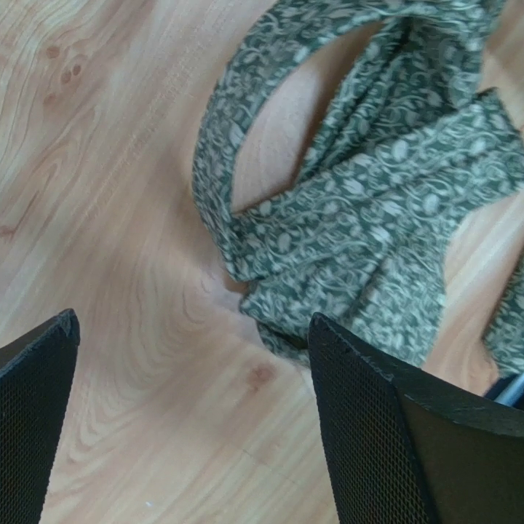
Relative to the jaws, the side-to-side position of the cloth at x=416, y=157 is 88 millimetres right.
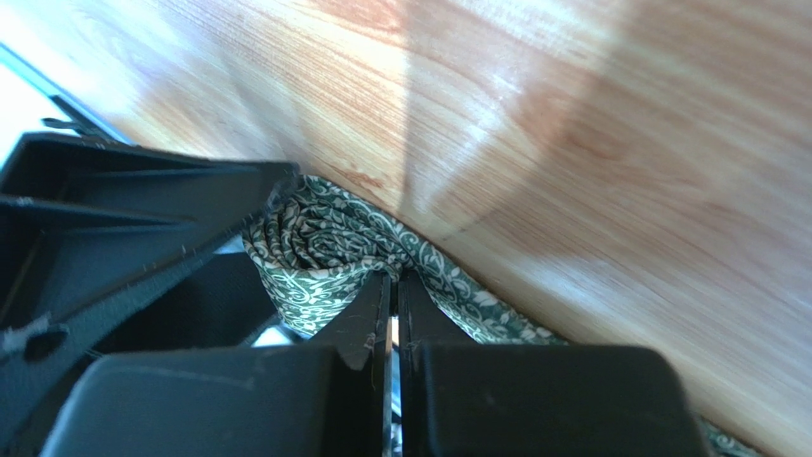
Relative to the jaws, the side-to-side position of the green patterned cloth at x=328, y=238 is 25 millimetres left.
